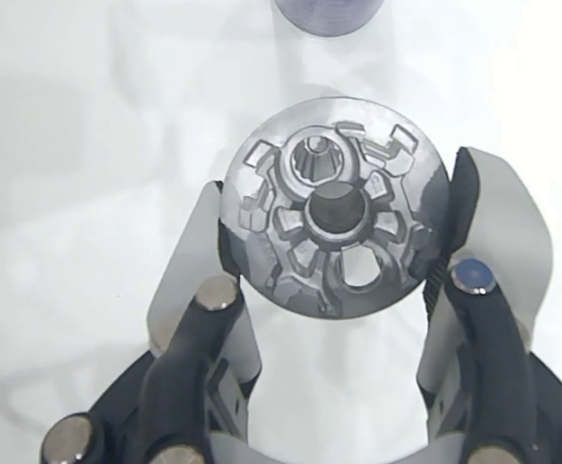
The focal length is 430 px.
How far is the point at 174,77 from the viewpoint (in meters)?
0.17

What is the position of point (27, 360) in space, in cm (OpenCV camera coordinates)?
(-10.4, 5.3, 20.5)

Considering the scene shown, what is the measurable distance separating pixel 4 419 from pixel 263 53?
0.619 feet

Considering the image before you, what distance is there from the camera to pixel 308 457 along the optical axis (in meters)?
0.21

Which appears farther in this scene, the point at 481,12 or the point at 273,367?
the point at 273,367

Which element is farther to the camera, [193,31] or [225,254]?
[193,31]

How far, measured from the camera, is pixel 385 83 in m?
0.16

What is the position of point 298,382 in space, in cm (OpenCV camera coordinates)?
(0.7, 6.5, 19.7)

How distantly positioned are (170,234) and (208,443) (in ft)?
0.40

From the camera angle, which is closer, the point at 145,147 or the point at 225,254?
the point at 225,254

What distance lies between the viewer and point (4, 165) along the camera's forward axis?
0.18 meters

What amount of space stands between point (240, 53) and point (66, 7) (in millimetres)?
65

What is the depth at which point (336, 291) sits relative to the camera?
10.7cm

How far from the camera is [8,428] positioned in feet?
0.71

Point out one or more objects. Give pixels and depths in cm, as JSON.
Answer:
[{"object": "metal disc", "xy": [334, 210], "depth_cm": 10.4}]

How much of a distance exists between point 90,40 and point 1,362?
13.7cm

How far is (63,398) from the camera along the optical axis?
209 mm

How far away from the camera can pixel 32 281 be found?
19.4cm
